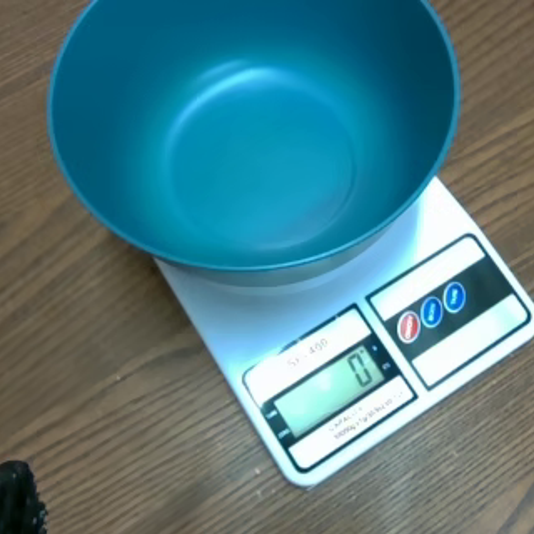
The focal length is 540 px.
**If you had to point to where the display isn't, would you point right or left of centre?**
Left

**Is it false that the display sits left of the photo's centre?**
Yes

